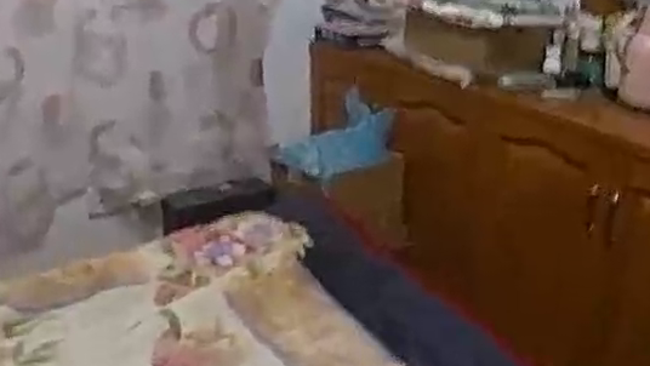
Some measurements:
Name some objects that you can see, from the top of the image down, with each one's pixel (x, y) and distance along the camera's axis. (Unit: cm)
1. cardboard box: [485, 52], 168.7 cm
2. blue plastic bag: [361, 142], 197.7 cm
3. cardboard box: [372, 195], 196.9 cm

